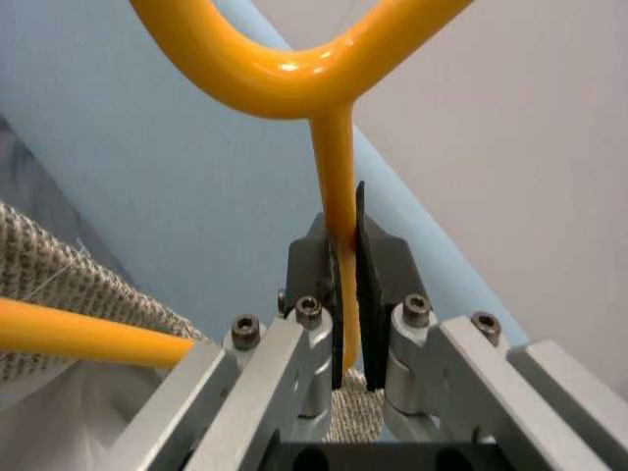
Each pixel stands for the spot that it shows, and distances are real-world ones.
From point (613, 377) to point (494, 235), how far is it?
0.284m

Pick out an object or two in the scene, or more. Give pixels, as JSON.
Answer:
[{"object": "yellow hanger", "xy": [294, 78]}]

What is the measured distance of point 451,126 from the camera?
1.810 ft

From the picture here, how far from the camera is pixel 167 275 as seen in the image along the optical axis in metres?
0.550

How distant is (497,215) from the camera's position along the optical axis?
21.98 inches

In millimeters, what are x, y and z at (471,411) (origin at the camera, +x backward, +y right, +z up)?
(-65, 33, -27)

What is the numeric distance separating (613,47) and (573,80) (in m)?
0.059

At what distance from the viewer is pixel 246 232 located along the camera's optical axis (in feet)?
1.699

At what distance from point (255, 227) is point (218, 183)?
0.081 metres

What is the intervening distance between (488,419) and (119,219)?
61.4 cm

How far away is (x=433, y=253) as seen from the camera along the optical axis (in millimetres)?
481

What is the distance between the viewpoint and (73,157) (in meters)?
0.547

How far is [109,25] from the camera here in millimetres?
511

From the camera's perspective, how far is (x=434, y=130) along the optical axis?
559 mm

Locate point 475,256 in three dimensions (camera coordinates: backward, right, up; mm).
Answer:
(-575, 300, -26)
